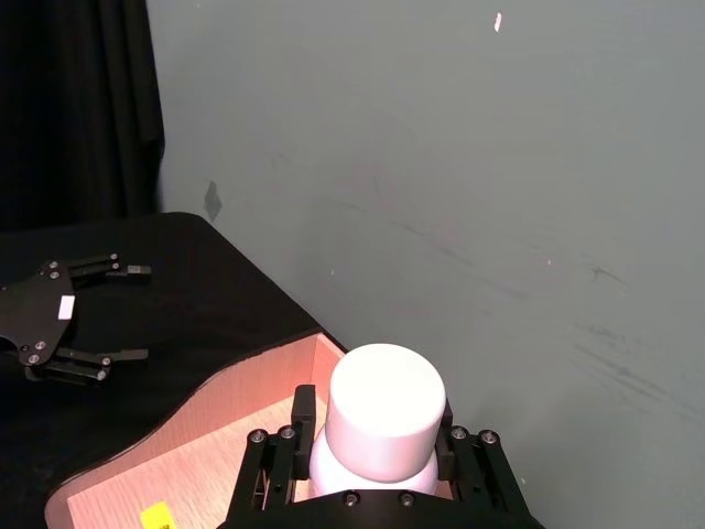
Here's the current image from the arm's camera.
- Tell me which of the point at x=347, y=58 and the point at x=175, y=424 is more distant from the lens.
- the point at x=347, y=58
- between the point at x=397, y=338 and the point at x=475, y=252 which is further from camera
- the point at x=397, y=338
- Which is the more faraway one, the point at x=550, y=425 or the point at x=228, y=370?
- the point at x=550, y=425
